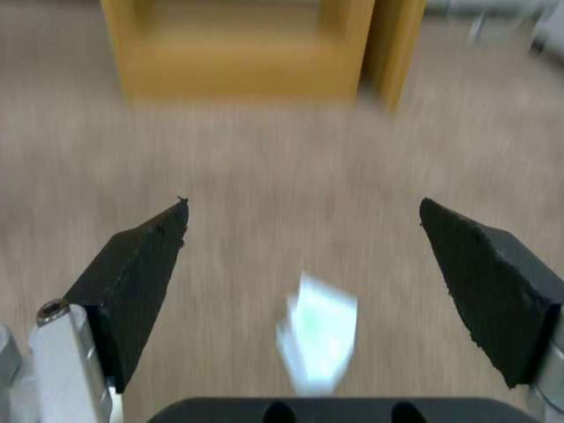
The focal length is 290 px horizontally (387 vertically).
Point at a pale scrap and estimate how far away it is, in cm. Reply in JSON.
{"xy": [317, 331], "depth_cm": 37.4}
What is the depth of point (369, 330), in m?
0.396
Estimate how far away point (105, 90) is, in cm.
63.0
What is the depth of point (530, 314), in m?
0.073
